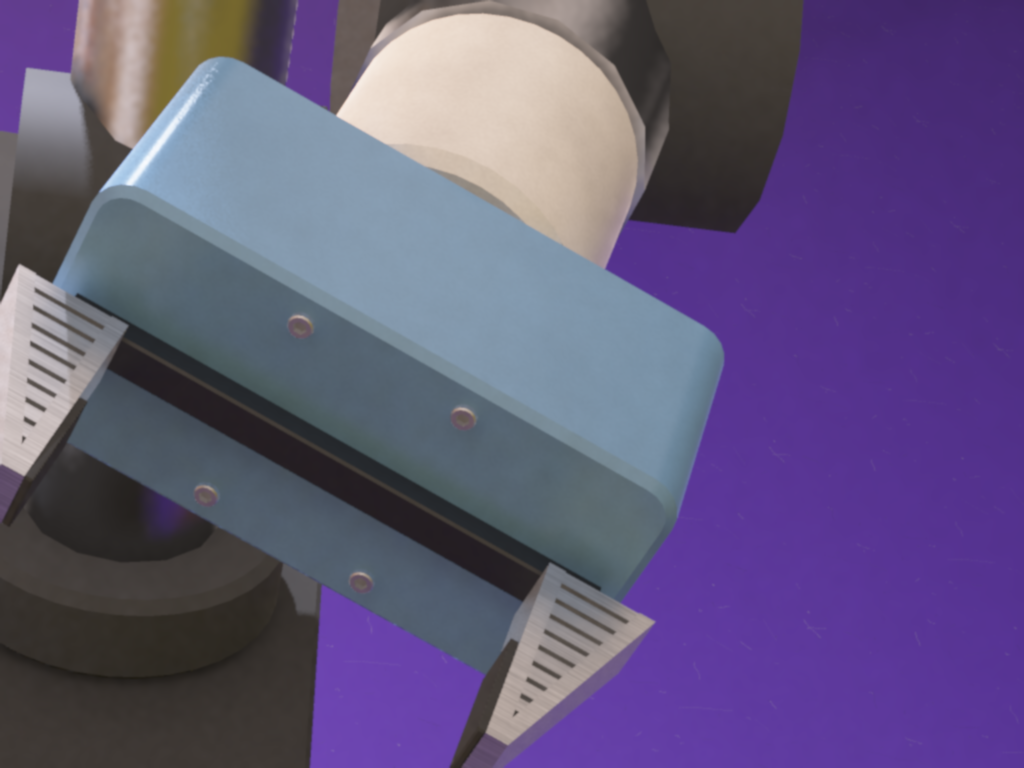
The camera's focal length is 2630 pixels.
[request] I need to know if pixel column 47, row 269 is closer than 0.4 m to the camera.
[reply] Nope.
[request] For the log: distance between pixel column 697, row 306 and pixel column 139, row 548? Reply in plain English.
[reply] Roughly 1.948 m.
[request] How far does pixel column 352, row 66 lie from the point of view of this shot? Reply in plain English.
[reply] It's about 0.648 m away.
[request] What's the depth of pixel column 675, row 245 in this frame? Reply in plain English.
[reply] That's 2.950 m.
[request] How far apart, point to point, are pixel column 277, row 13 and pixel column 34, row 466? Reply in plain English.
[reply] Around 0.433 m.
